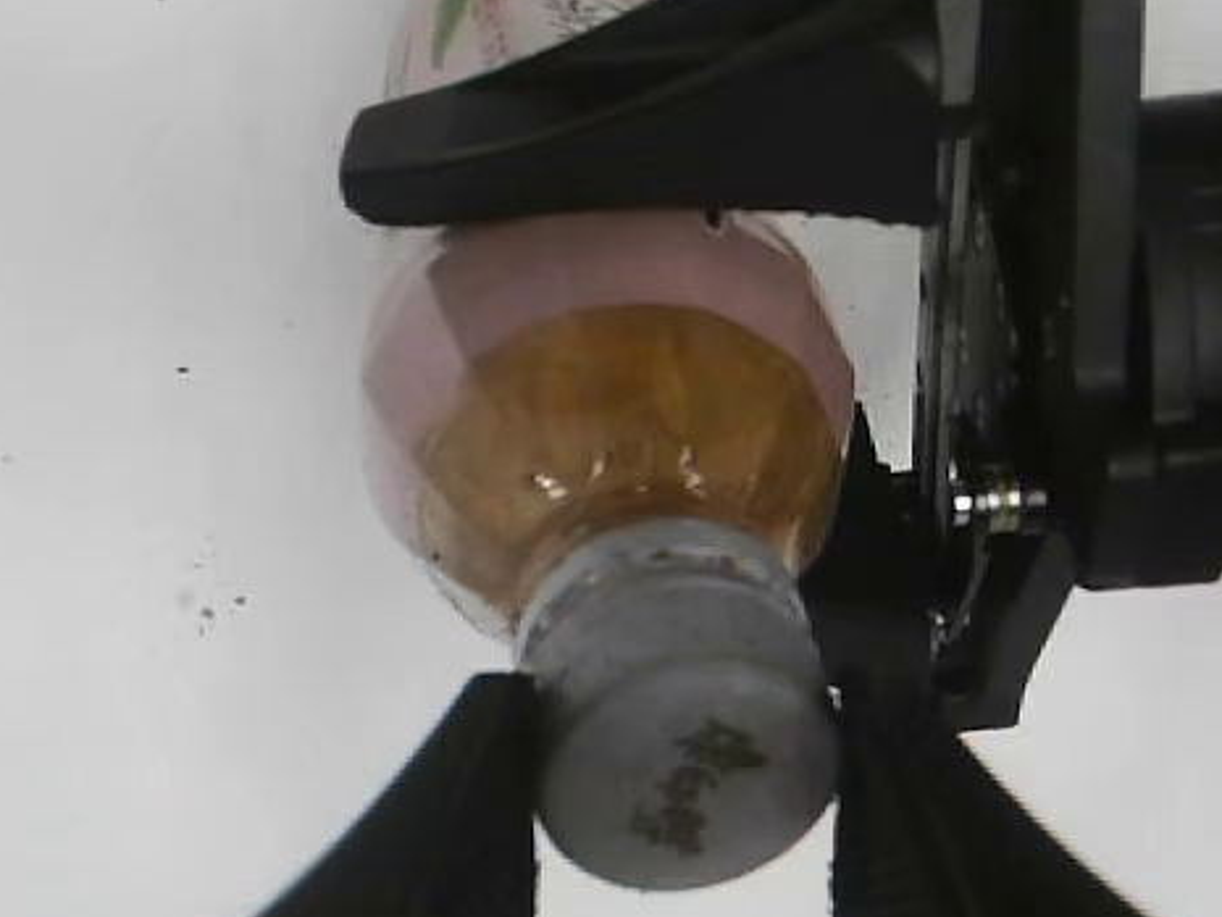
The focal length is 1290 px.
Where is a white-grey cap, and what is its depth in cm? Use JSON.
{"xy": [666, 647], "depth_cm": 11.1}
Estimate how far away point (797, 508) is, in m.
0.150
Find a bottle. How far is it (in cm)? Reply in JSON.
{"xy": [608, 398], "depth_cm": 13.8}
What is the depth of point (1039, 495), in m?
0.164
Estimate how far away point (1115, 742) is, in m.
0.466
